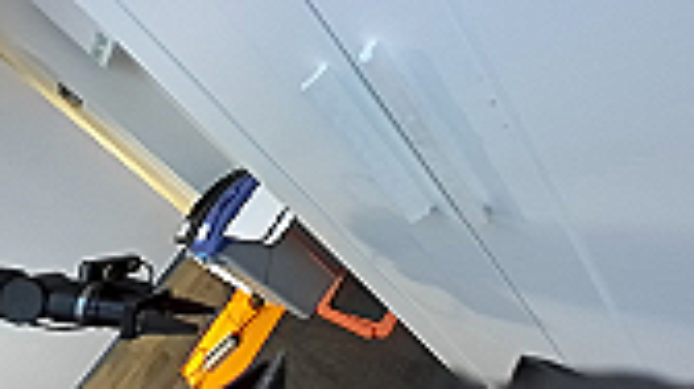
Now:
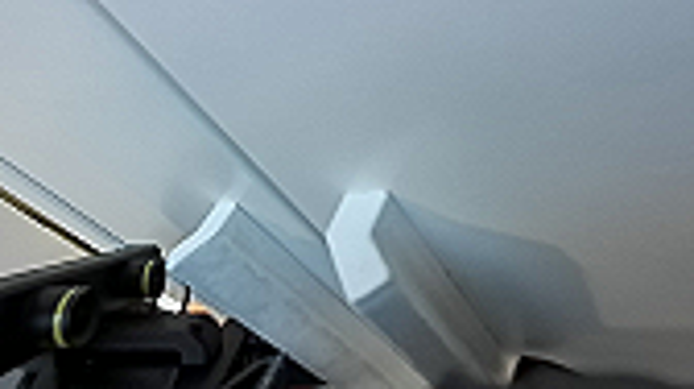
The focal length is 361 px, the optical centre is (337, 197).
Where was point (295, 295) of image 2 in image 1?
[349, 108]
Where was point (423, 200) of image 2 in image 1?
[387, 42]
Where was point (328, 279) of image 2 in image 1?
[363, 102]
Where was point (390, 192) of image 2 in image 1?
[378, 41]
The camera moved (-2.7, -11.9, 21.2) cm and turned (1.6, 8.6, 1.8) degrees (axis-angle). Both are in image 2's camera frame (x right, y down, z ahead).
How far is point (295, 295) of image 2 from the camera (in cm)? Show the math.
Match in image 1: (349, 108)
Lens distortion: small
Corrected for the turn = (349, 108) rotated by (-1.6, -8.6, -1.8) degrees = (292, 119)
Parallax in y = 119 - 295 = -176 px
Pixels from centre = 119 - 197 = -78 px
Depth = (focal length * move down - pixels from centre * move ahead) / parallax = (361 * (-11.9) - (-78) * 21.2) / (-176) = (-4295.9 - (-1653.6)) / (-176) = -2642.3 / (-176) = 15.0 cm
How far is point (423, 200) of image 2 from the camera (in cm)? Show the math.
Match in image 1: (387, 42)
Lens distortion: small
Corrected for the turn = (387, 42) rotated by (-1.6, -8.6, -1.8) degrees = (328, 54)
Parallax in y = 54 - 200 = -146 px
Pixels from centre = 54 - 197 = -143 px
Depth = (focal length * move down - pixels from centre * move ahead) / parallax = (361 * (-11.9) - (-143) * 21.2) / (-146) = (-4295.9 - (-3031.6)) / (-146) = -1264.3 / (-146) = 8.7 cm
